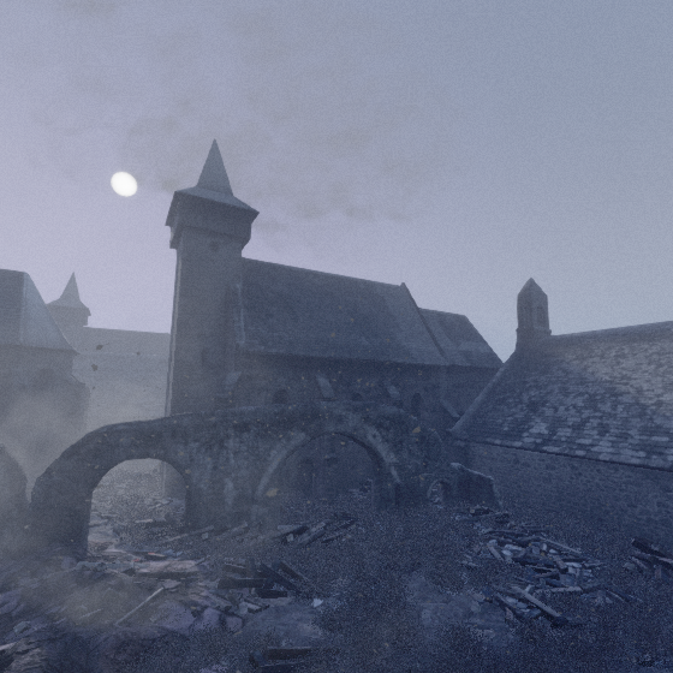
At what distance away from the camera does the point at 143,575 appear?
9751 mm

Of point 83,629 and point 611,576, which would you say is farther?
point 611,576

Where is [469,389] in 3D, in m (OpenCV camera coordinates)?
(9.09, 3.66, 25.81)

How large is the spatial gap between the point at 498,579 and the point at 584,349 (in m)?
15.5

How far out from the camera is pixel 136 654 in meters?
7.18

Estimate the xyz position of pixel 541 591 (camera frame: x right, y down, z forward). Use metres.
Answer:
(5.36, 6.67, 9.68)

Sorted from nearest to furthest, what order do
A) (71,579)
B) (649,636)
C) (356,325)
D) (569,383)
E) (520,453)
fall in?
1. (649,636)
2. (71,579)
3. (520,453)
4. (569,383)
5. (356,325)

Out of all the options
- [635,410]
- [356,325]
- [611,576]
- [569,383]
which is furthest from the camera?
[356,325]

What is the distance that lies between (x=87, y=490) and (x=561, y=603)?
45.0 ft

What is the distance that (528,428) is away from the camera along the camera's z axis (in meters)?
18.8

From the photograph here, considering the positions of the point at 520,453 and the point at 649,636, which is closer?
the point at 649,636

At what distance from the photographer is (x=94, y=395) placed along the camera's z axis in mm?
36318

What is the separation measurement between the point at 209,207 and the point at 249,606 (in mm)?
18740

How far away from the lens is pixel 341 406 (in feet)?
52.3

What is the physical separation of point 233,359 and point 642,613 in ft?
54.3

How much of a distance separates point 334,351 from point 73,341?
43343 mm

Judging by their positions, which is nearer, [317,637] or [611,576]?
[317,637]

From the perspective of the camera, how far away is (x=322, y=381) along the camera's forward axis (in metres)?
20.0

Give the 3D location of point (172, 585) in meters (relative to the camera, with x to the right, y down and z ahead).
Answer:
(-4.08, 6.24, 9.64)

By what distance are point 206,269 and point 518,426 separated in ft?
60.1

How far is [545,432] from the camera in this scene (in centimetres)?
1790

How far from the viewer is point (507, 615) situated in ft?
28.3

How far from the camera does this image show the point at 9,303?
22831 millimetres
